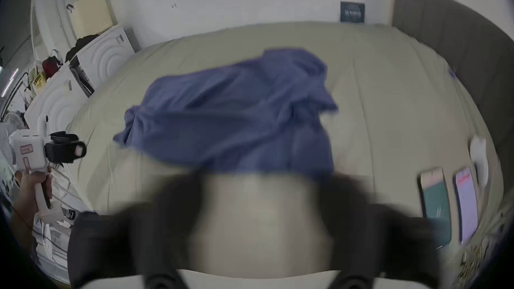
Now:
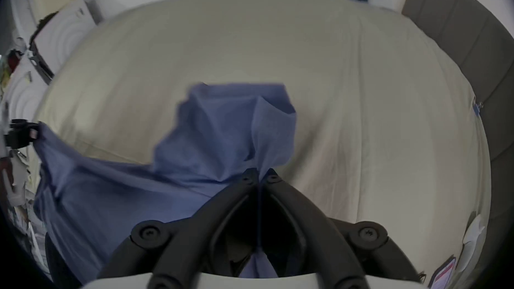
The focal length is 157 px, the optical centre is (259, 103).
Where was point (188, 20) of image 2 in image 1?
[241, 44]
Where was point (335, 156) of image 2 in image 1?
[345, 92]
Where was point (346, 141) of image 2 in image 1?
[350, 87]
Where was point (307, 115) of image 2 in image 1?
[328, 79]
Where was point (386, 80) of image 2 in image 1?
[371, 63]
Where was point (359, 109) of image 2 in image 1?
[355, 75]
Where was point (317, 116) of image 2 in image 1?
[333, 79]
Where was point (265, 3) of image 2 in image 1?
[291, 33]
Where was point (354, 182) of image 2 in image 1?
[358, 101]
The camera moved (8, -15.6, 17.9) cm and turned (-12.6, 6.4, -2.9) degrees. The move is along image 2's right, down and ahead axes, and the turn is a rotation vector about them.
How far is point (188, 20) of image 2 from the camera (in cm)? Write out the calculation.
In image 1: (241, 44)
Lens distortion: too large to triangulate
Depth by eye ≈ 39.6 cm
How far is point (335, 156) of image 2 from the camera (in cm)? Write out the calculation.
In image 1: (345, 92)
Lens distortion: too large to triangulate
Depth by eye ≈ 16.7 cm
